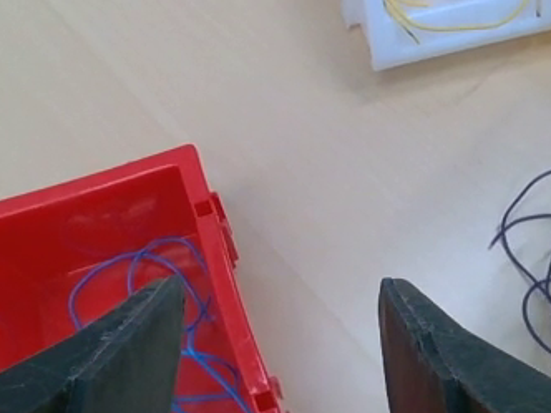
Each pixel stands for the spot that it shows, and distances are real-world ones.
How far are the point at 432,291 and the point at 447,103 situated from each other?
12.1cm

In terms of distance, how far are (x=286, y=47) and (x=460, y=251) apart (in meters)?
0.172

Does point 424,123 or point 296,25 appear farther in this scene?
point 296,25

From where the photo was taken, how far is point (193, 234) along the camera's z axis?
0.362 meters

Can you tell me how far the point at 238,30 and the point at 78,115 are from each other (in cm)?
11.6

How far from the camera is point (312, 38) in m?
0.422

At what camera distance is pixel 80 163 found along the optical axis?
0.395 meters

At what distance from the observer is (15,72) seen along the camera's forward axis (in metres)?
0.426

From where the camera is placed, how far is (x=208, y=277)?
1.163ft

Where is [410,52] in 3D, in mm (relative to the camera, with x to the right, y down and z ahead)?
(79, -89, 375)

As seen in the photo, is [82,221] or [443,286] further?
[443,286]

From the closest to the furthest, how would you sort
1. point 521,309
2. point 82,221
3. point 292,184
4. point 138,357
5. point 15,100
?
1. point 138,357
2. point 82,221
3. point 521,309
4. point 292,184
5. point 15,100

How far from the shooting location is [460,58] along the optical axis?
409mm

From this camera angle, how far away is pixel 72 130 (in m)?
0.405

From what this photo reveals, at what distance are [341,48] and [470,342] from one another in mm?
341

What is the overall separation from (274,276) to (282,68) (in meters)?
0.138

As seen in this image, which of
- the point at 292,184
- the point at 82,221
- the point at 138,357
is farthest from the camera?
the point at 292,184

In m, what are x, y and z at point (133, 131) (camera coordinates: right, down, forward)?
(-0.086, -0.045, 0.401)

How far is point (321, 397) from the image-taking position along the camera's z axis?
32.8 cm

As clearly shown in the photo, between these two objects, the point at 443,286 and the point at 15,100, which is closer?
the point at 443,286

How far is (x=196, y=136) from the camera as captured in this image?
39.7 centimetres

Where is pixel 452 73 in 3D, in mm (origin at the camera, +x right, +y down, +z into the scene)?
(111, -83, 405)

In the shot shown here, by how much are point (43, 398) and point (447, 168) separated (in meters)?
0.327
